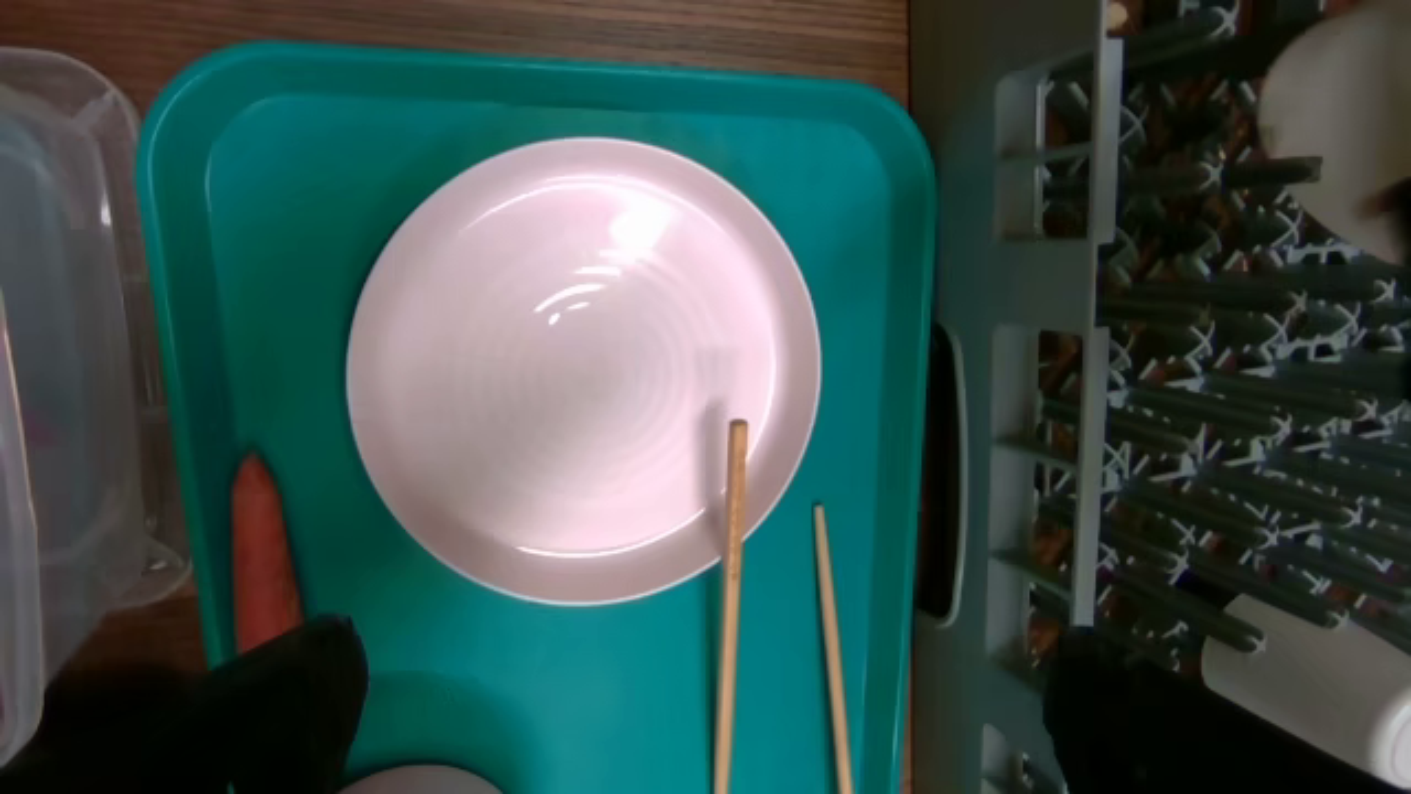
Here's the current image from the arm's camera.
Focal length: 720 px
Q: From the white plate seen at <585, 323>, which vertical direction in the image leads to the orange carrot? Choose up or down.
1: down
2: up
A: 1: down
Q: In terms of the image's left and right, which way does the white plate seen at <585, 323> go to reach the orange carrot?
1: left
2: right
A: 1: left
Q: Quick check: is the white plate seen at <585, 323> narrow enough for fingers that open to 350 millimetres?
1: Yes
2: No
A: 1: Yes
